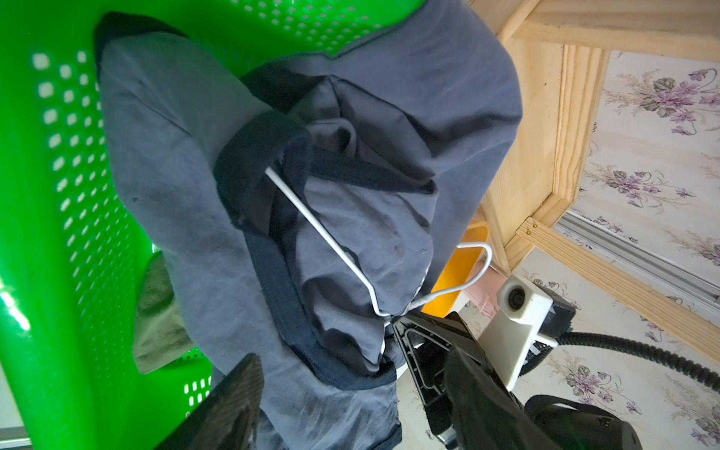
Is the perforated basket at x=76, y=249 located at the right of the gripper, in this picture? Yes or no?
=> no
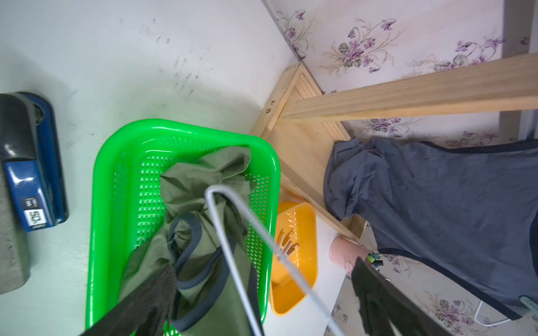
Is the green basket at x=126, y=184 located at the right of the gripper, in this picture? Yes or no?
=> no
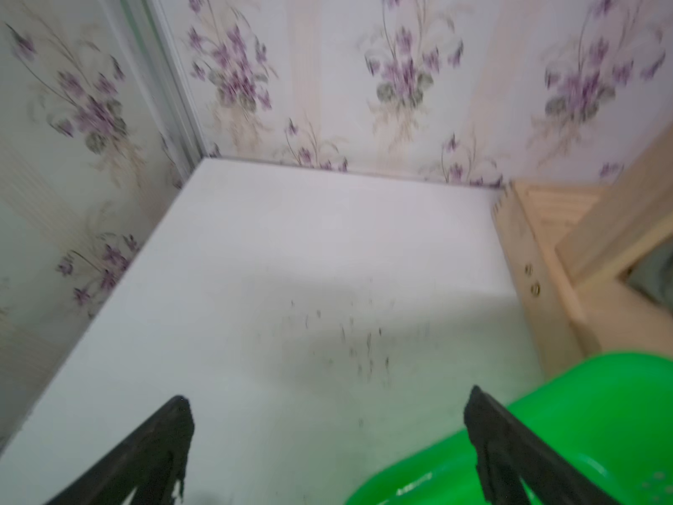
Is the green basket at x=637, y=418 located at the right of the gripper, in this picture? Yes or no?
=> yes
